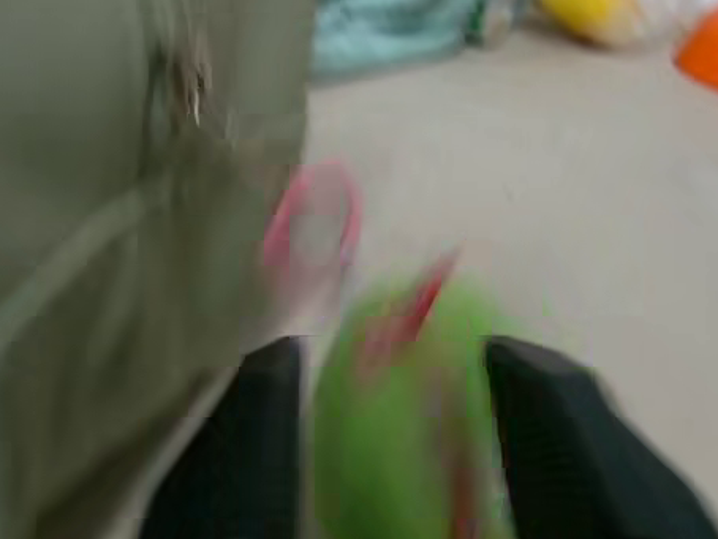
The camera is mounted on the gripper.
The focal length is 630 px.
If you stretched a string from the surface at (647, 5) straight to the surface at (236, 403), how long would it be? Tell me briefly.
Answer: About 494 millimeters, straight-line.
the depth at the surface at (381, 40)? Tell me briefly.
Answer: Roughly 384 millimeters from the viewpoint.
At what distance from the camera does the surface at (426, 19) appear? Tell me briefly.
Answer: 394 millimeters from the camera.
